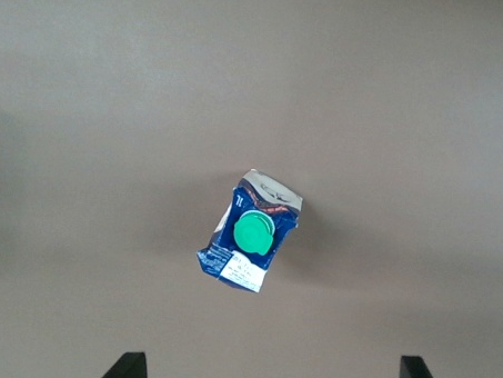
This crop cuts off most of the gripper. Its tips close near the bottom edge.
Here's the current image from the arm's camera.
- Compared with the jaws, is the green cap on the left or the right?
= left
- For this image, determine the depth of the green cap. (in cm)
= 35.1
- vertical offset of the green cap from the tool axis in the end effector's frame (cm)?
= up 2.3
